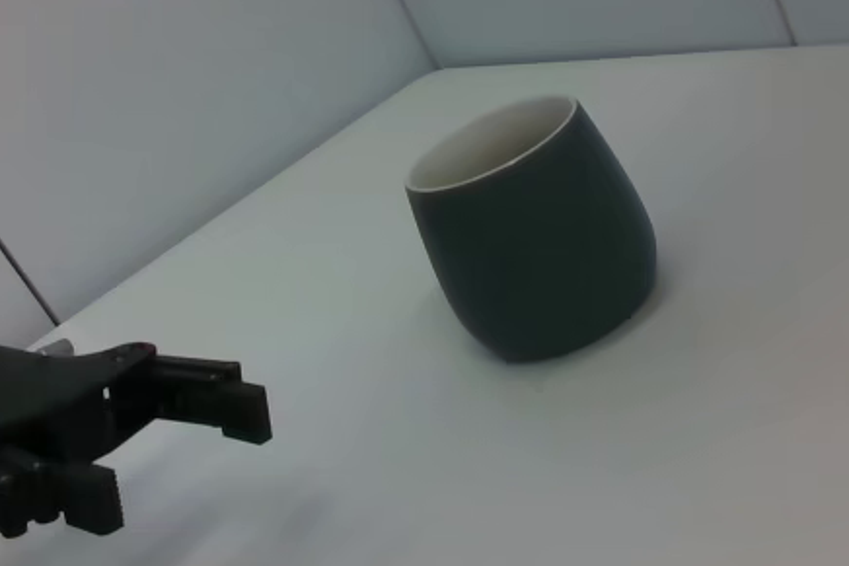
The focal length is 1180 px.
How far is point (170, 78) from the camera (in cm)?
87.9
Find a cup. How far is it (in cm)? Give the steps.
Pixel: (534, 226)
Edge pixels: (438, 279), (629, 183)
Apparent size = sqrt((629 - 438)**2 + (279 - 183)**2) = 214 px
Actual size ~ 8.9 cm
Depth = focal length * actual size / apparent size = 1180 * 8.9 / 214 = 49.1 cm
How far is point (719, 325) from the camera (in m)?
0.447
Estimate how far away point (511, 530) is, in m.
0.400
